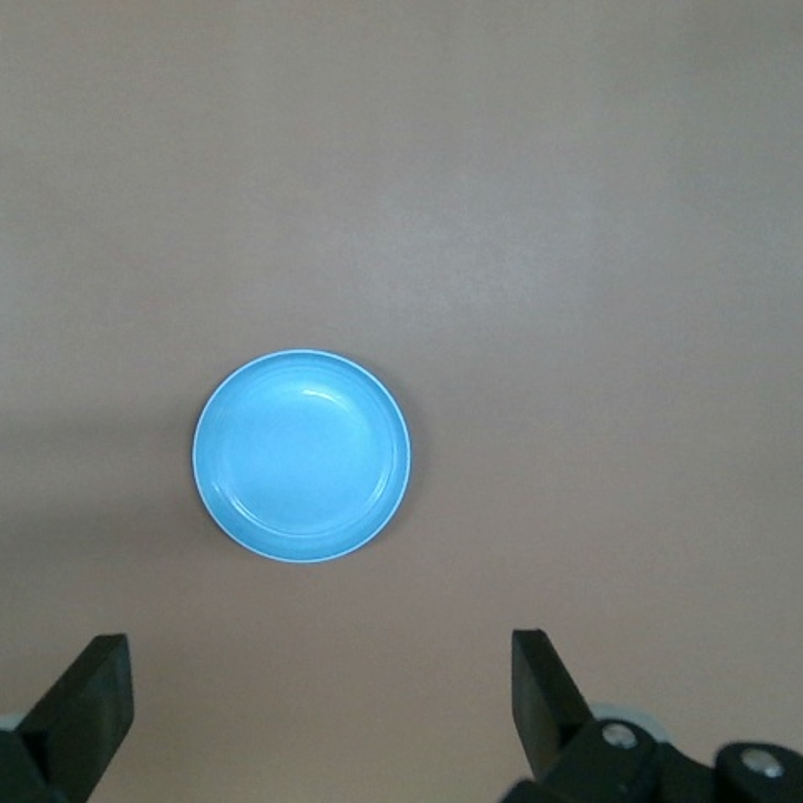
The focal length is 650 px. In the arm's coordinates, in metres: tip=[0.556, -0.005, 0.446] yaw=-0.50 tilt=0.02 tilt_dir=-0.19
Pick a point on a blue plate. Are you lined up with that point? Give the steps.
Blue plate: at (301, 450)
Going straight down, the gripper lands at: (341, 416)
Offset right in the picture: about -0.038 m
Offset up in the picture: about -0.031 m
Picture right, in the arm's axes = (cos(yaw), sin(yaw)) = (cos(-0.50), sin(-0.50)) = (0.878, -0.479)
Picture up, in the arm's axes = (-sin(yaw), cos(yaw)) = (0.479, 0.878)
Move = offset right * picture right + offset up * picture up = -0.038 * (0.878, -0.479) + (-0.031) * (0.479, 0.878) = (-0.048, -0.009) m
Goal = tip + move = (0.556, -0.005) + (-0.048, -0.009) = (0.508, -0.014) m
Distance to move = sqrt((-0.048)^2 + (-0.009)^2) = 0.049 m
Lined up (within 0.02 m)? 0.049 >= 0.02, so no
